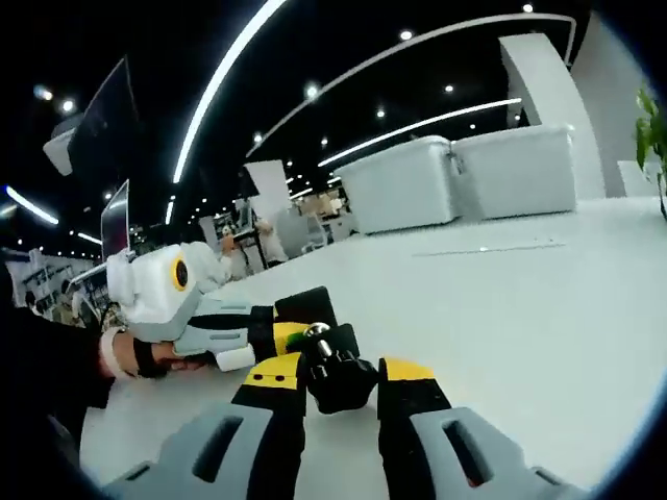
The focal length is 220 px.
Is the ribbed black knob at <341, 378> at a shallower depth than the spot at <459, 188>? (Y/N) Y
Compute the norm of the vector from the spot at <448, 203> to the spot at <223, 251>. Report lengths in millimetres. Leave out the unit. 1519
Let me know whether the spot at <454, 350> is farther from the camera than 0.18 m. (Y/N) N
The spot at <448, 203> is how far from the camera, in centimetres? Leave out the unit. 62.6
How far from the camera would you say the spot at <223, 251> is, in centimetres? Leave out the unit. 149.0
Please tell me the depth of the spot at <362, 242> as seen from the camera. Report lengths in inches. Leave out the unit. 29.1
